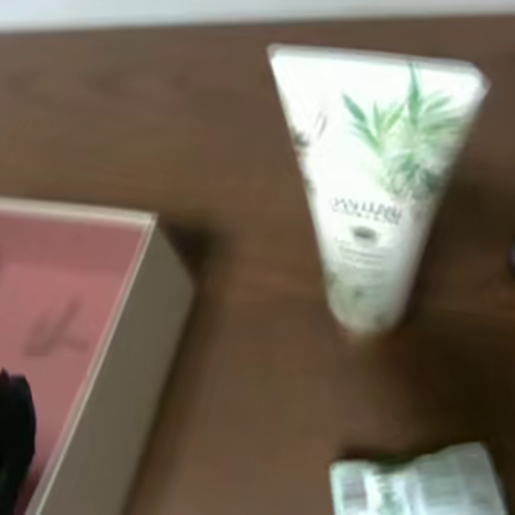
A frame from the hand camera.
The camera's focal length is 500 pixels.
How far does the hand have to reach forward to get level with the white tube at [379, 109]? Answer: Roughly 11 centimeters
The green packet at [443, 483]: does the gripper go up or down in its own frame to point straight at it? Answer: Down
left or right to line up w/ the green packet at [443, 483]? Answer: Right
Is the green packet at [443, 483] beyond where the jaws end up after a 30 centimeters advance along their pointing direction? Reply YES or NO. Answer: NO
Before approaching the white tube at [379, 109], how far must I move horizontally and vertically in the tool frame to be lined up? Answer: Right: 4 centimeters, then up: 4 centimeters
